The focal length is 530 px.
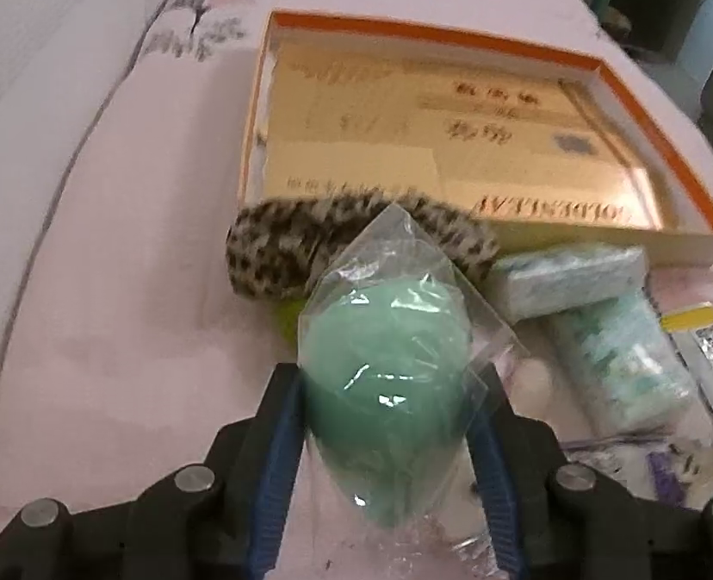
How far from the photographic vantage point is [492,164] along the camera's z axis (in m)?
0.32

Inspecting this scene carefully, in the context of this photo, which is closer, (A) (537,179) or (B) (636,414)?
(B) (636,414)

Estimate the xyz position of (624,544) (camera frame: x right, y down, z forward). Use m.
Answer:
(0.037, 0.037, 0.061)

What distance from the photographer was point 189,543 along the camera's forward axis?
6.7 cm

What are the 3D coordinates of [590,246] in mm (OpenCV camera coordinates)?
(115, -20, 243)

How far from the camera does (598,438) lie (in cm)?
20.4

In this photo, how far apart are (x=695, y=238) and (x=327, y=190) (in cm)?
22.1

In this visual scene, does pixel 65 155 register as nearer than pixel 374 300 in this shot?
No

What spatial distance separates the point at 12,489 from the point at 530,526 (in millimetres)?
195

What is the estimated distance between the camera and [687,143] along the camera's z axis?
414 millimetres

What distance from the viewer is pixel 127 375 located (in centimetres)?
20.7

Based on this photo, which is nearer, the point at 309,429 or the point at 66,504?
the point at 309,429

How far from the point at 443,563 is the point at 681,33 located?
257.0cm

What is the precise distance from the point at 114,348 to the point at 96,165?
0.13 meters

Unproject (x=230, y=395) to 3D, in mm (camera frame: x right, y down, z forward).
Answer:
(-51, 43, 209)

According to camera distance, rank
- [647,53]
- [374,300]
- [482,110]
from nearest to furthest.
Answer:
[374,300], [482,110], [647,53]

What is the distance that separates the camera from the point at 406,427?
101mm

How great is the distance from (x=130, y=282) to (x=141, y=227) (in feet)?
0.12

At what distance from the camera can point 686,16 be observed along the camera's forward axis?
1.81 meters

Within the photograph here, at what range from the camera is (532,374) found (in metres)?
0.20

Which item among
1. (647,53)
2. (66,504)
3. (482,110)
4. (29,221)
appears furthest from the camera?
(647,53)

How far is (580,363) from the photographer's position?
222mm

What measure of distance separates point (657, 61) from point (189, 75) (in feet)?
7.62
